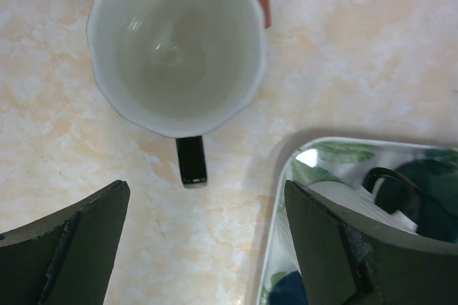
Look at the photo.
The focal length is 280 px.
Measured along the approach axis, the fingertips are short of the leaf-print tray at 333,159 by 0.08 m.
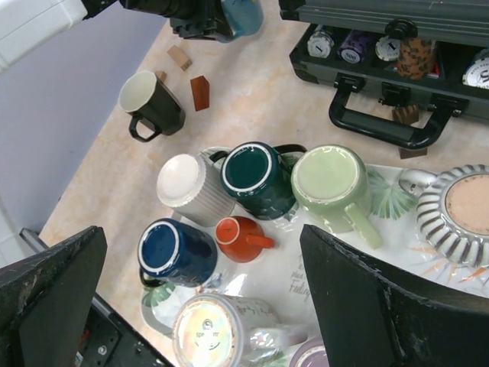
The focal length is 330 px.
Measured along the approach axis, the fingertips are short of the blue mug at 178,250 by 0.13 m.
